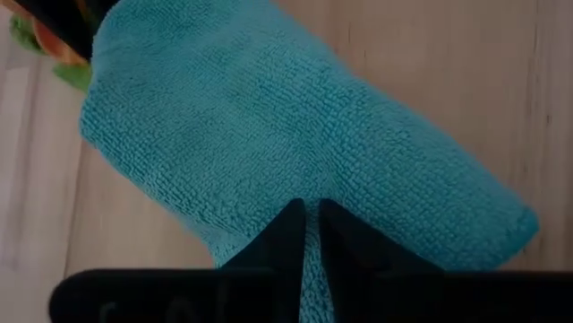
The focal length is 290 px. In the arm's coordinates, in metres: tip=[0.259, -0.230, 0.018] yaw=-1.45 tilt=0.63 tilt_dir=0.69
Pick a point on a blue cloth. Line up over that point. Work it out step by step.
Blue cloth: pixel (231, 117)
Spot straight below the gripper: (331, 214)
Gap right in the image ~ -0.035 m
Gap up in the image ~ 0.042 m
Image right, in the arm's axes = (cos(yaw), sin(yaw)) = (cos(-1.45), sin(-1.45)) = (0.121, -0.993)
Image up, in the arm's axes = (-sin(yaw), cos(yaw)) = (0.993, 0.121)
Move = gap right * image right + gap up * image up = -0.035 * (0.121, -0.993) + 0.042 * (0.993, 0.121) = (0.037, 0.040) m
New position = tip + move = (0.259, -0.230) + (0.037, 0.040) = (0.296, -0.190) m
Distance to move = sqrt(0.037**2 + 0.040**2) = 0.054 m
Already lined up (within 0.02 m)? 0.054 >= 0.02, so no
